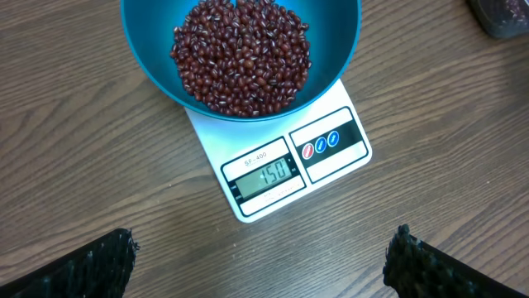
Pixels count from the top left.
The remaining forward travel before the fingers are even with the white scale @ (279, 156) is 16.0 cm.
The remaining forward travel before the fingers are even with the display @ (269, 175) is 15.3 cm.
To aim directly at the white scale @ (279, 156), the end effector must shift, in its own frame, down.
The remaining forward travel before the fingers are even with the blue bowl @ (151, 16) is 16.4 cm.
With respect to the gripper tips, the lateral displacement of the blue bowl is 9.0 cm to the left.
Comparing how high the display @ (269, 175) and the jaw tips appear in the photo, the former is higher.
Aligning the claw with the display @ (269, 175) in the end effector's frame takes 0.4 cm to the right and 6.5 cm down.
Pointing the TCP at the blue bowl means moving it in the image up.
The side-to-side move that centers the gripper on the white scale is 1.4 cm to the right.
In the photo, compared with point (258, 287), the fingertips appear higher.
